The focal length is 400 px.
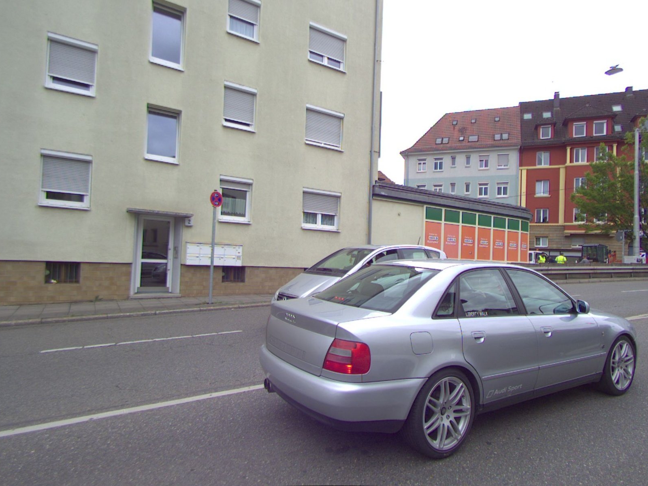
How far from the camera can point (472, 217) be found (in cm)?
1891

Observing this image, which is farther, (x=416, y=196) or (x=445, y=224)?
(x=445, y=224)

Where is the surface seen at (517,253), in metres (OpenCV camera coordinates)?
(10.29, 0.53, 20.90)

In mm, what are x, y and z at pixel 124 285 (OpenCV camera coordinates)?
(-5546, 1149, 11265)

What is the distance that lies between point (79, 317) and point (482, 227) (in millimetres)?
16943

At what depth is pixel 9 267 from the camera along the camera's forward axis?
32.7ft

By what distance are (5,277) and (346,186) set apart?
10478mm

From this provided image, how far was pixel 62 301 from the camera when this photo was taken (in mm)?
10414

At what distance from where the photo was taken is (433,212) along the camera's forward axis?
1756 cm

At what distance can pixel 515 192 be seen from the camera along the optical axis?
47802 millimetres

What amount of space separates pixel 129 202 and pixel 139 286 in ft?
7.70

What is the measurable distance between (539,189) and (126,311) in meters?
49.1

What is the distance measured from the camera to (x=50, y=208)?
409 inches

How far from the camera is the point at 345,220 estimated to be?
15.1m

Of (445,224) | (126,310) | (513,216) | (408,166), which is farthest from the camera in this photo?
(408,166)

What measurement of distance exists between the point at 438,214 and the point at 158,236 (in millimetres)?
11904

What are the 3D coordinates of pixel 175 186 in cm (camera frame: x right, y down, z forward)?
(-437, -161, 1191)

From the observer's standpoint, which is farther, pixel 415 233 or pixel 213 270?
pixel 415 233

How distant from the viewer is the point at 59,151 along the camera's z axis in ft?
34.4

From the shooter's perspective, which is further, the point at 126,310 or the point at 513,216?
the point at 513,216

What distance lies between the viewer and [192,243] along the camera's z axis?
12085 mm

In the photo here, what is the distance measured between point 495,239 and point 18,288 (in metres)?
19.0

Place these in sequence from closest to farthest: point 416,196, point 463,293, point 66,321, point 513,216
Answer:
point 463,293 < point 66,321 < point 416,196 < point 513,216
